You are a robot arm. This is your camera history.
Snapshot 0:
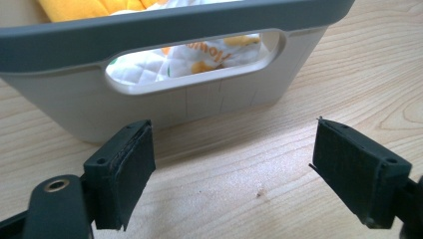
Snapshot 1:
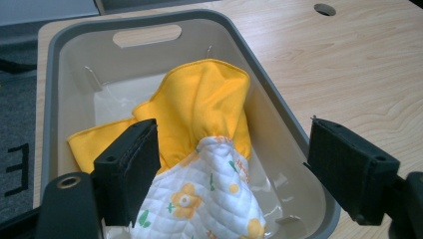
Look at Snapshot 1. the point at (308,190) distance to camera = 17.9 cm
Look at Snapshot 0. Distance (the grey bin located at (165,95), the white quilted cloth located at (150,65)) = 4.1 cm
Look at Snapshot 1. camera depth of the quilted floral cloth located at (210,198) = 17.0 cm
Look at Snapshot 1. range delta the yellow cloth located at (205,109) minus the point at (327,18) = -27.1 cm
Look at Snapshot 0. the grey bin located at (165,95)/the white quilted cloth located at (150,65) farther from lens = the white quilted cloth
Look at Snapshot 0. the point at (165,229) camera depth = 12.1 cm
